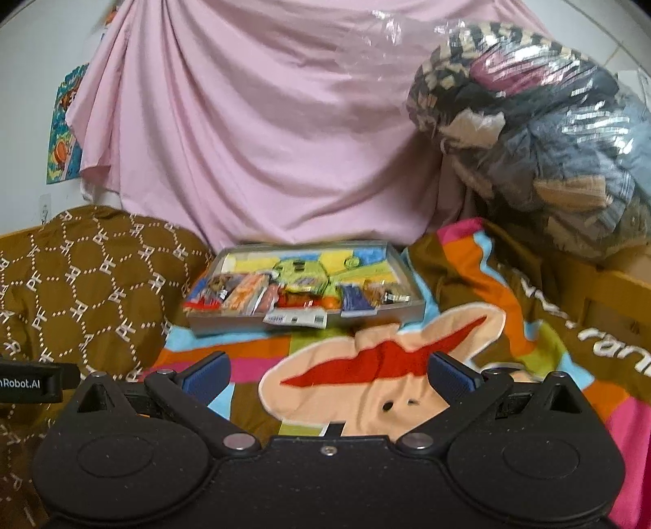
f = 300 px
Tell me how far it is between the spot at (490,143) and the spot at (345,461). Answer in centimetres. Leave out the unit.
50.0
Of the spot at (318,414) and the spot at (490,143), which lies nearer to the camera?
spot at (318,414)
For the spot at (354,421) and the spot at (149,165), whose distance to the camera is larger?
spot at (149,165)
Figure out the depth difference between the spot at (123,75) and the closer spot at (345,461)
Answer in centimetres. Leave out the unit.
43.7
The spot at (354,421) and the spot at (149,165): distance (centimetres)? Leave out the unit.
64.4
